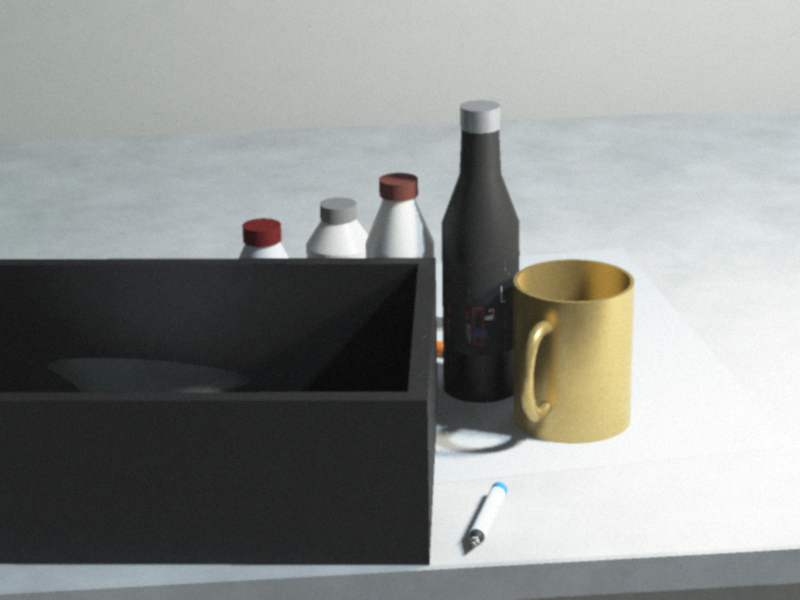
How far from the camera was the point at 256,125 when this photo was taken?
7.527 feet

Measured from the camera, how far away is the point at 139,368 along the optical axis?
142.1 cm

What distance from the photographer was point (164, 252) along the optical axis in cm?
194.3

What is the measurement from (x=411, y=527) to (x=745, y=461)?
11.26 inches

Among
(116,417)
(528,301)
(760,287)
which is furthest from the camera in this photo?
(760,287)

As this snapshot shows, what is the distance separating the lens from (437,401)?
161.3cm

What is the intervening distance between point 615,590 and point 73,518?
14.36 inches

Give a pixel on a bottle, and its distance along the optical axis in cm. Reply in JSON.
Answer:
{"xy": [479, 265], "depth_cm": 157.4}

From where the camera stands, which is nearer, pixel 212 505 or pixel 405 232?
pixel 212 505

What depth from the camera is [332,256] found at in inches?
66.86

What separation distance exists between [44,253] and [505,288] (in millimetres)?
548

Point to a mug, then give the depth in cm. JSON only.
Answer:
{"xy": [573, 350], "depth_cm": 151.8}

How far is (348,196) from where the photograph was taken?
2083 millimetres

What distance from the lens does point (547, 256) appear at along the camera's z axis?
191.4 cm

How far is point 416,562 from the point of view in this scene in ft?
4.52

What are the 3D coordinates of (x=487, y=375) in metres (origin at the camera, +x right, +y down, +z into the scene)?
(0.068, 0.058, 1.608)

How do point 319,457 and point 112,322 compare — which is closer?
point 319,457

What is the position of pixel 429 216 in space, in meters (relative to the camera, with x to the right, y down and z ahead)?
(0.029, -0.081, 2.023)

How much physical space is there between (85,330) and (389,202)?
25.3 centimetres
